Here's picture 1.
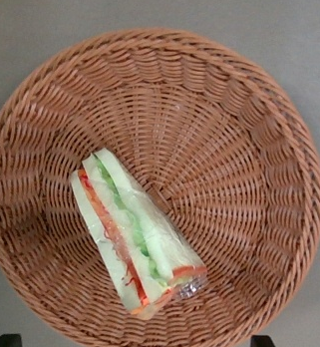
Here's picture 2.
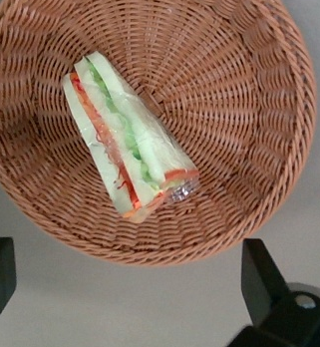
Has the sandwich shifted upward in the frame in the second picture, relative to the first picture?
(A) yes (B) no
(A) yes
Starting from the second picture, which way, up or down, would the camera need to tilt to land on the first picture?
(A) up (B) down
(A) up
